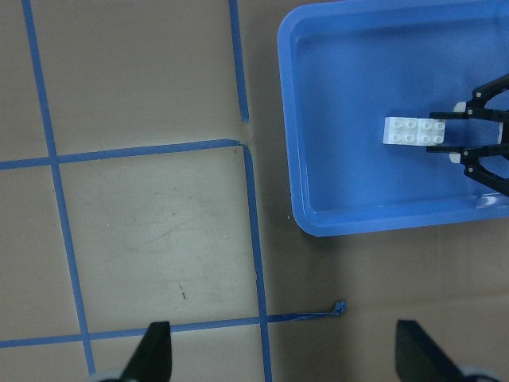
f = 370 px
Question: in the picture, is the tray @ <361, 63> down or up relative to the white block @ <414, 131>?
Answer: Up.

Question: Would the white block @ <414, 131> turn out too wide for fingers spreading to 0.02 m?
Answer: Yes.

